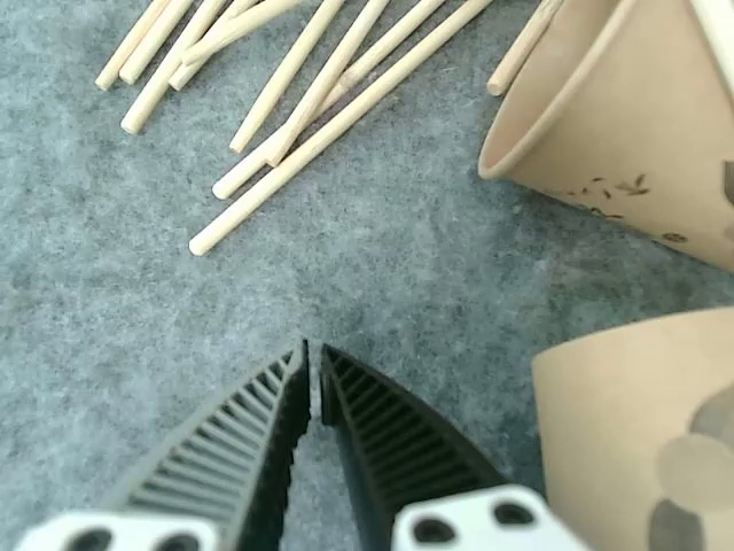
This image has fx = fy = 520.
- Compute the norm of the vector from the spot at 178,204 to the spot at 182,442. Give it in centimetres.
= 8.5
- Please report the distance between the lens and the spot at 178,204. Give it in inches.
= 6.1
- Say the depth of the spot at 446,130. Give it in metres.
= 0.157
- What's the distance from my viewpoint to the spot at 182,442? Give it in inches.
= 3.6
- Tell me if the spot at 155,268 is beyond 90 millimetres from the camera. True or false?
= true
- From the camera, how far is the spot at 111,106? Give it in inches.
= 6.4
